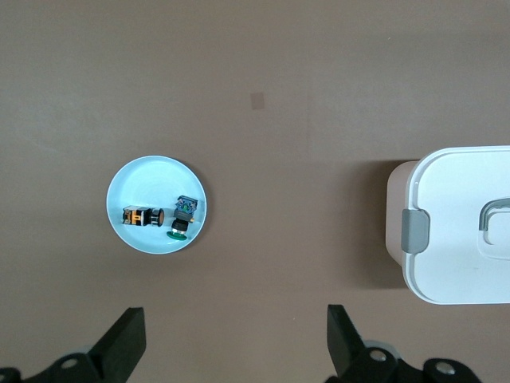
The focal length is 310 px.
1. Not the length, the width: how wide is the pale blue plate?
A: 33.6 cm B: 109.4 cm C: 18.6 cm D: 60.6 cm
C: 18.6 cm
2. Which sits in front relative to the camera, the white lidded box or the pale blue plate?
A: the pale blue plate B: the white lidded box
B: the white lidded box
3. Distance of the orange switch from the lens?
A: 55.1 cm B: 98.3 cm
A: 55.1 cm
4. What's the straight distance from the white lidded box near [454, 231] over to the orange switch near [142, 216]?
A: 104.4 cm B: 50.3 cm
B: 50.3 cm
